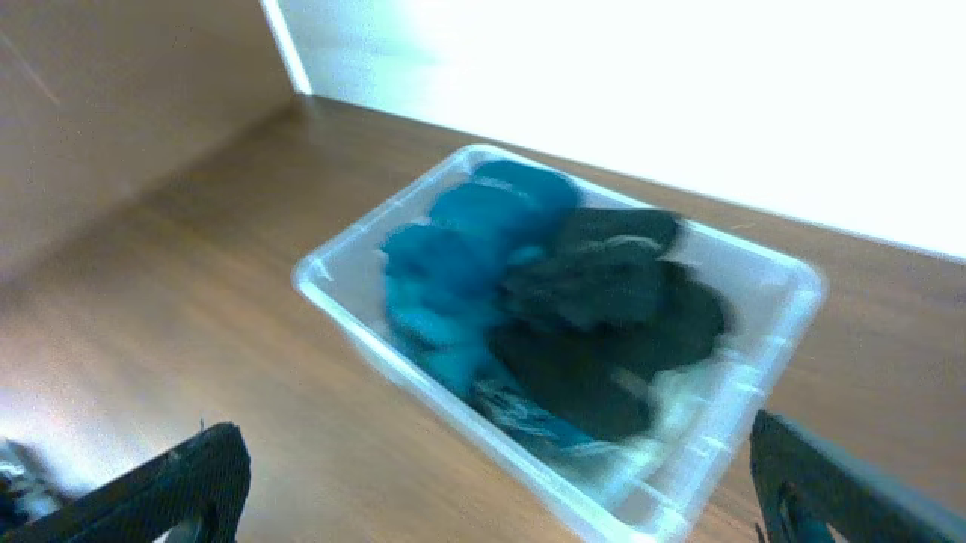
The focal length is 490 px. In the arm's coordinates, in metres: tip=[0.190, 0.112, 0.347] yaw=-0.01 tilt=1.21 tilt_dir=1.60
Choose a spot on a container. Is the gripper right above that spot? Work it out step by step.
Container: at (639, 504)
Going straight down, the gripper lands: below the image
Gap right in the image: about 0.100 m
Gap up in the image: about 0.103 m
Image right, in the arm's axes = (cos(yaw), sin(yaw)) = (cos(-0.01), sin(-0.01)) = (1.000, -0.010)
Image up, in the arm's axes = (-sin(yaw), cos(yaw)) = (0.010, 1.000)
Move = gap right * image right + gap up * image up = 0.100 * (1.000, -0.010) + 0.103 * (0.010, 1.000) = (0.101, 0.102) m
Goal = tip + move = (0.190, 0.112) + (0.101, 0.102) = (0.291, 0.214) m
Distance to move = sqrt(0.101^2 + 0.102^2) = 0.144 m
Lined up (within 0.02 m)? 0.144 >= 0.02, so no
